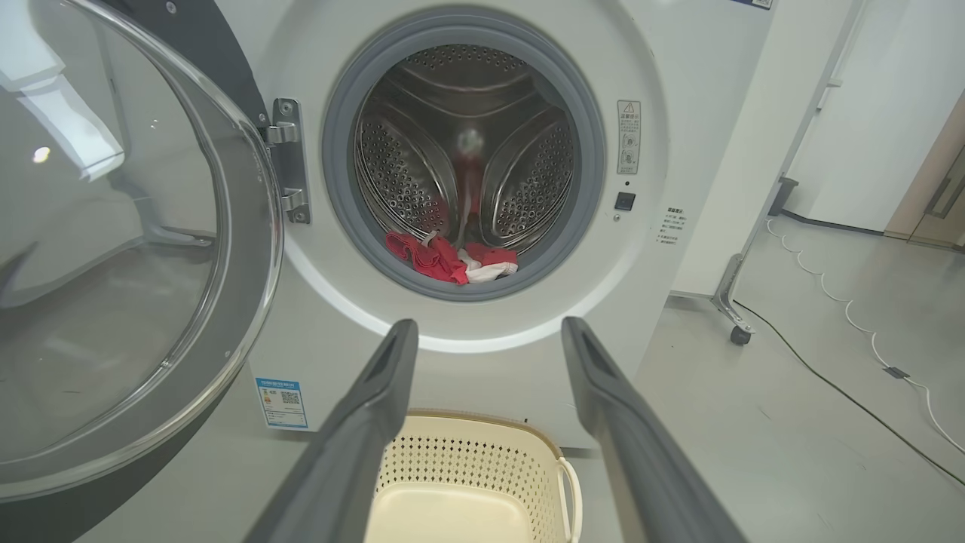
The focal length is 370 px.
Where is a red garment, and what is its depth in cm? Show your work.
Pixel: (491, 255)
Edge pixels: (466, 251), (516, 262)
Size in the image = sqrt((516 - 466)^2 + (262 - 251)^2) = 51 px
True size ≈ 6.8 cm
Depth = focal length * true size / size in the image = 370 * 6.8 / 51 = 49.3 cm
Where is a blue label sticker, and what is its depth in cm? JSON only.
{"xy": [280, 393], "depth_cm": 53.3}
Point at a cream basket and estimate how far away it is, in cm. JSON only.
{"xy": [470, 487], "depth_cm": 52.1}
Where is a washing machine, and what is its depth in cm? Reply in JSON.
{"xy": [252, 136], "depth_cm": 24.3}
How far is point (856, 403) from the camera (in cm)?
92.4
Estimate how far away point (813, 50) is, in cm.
83.6
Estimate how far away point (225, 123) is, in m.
0.244
